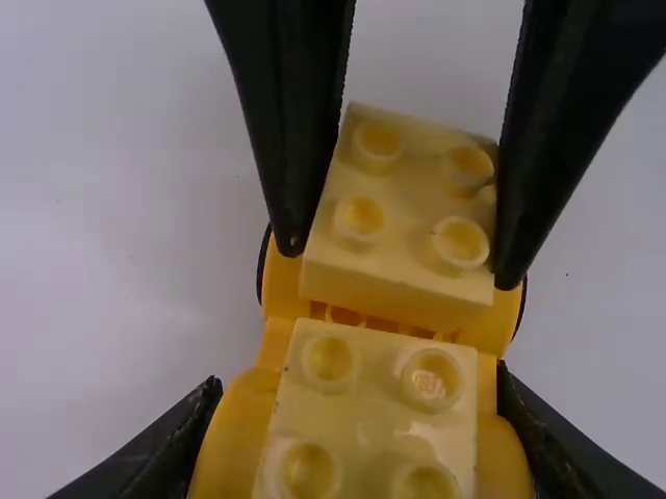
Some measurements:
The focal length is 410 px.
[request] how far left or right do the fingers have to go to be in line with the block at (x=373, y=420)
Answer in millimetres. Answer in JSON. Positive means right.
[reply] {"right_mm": 4}
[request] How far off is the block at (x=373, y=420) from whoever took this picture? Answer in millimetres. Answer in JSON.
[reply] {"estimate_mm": 60}
